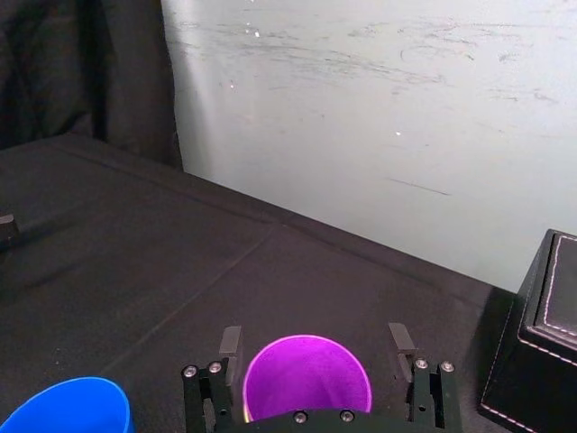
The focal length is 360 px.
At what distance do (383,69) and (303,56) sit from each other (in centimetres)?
16.2

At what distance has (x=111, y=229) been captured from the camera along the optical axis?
1.498 ft

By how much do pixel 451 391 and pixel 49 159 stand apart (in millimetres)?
734

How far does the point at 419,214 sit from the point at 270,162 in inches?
14.21

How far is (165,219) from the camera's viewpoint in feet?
1.562

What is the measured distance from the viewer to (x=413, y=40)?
21.29 inches

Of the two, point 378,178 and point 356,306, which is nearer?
point 356,306

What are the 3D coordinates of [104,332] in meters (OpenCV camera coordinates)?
(-0.172, 0.101, 0.322)

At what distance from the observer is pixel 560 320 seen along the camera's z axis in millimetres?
210

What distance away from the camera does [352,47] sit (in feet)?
1.969

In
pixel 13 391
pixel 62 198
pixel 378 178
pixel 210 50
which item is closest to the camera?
pixel 13 391

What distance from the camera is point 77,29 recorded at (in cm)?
65.9

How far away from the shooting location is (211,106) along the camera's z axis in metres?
0.867

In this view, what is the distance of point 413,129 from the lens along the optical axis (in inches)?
23.74

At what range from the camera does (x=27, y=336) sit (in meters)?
0.318

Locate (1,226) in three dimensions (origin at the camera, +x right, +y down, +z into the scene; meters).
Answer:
(-0.238, 0.004, 0.287)

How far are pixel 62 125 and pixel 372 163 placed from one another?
2.109ft

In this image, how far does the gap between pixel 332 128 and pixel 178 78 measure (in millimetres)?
446

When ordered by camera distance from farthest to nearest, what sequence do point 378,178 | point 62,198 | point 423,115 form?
point 378,178
point 423,115
point 62,198

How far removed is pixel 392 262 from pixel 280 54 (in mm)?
491

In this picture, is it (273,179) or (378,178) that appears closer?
(378,178)

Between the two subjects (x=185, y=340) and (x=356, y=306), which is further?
(x=356, y=306)

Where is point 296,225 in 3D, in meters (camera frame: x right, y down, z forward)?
(0.005, 0.004, 0.462)
